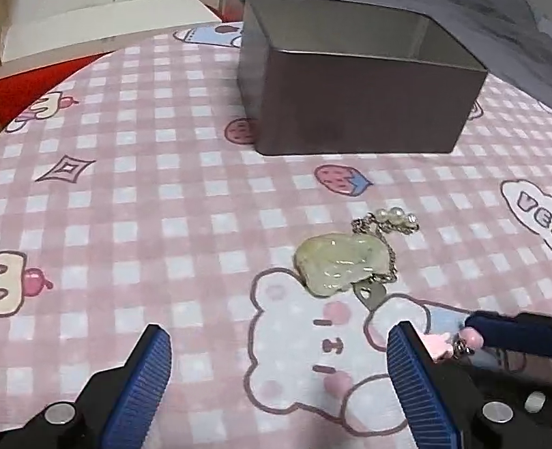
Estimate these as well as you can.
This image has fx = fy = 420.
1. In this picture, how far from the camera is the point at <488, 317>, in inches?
Roughly 7 inches.
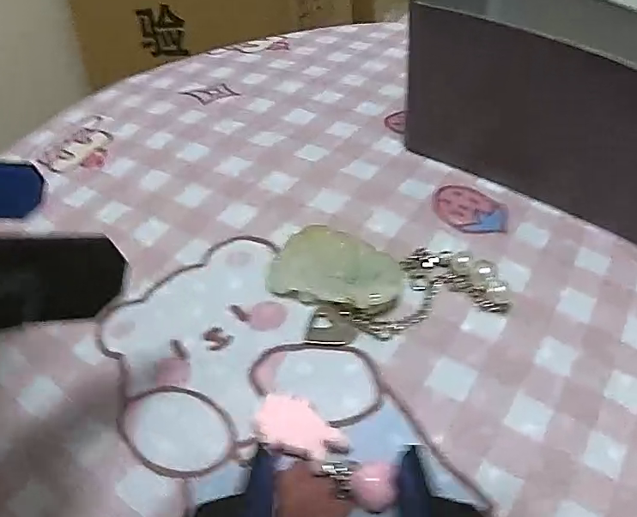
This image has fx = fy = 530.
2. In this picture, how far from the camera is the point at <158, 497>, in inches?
Roughly 5 inches.
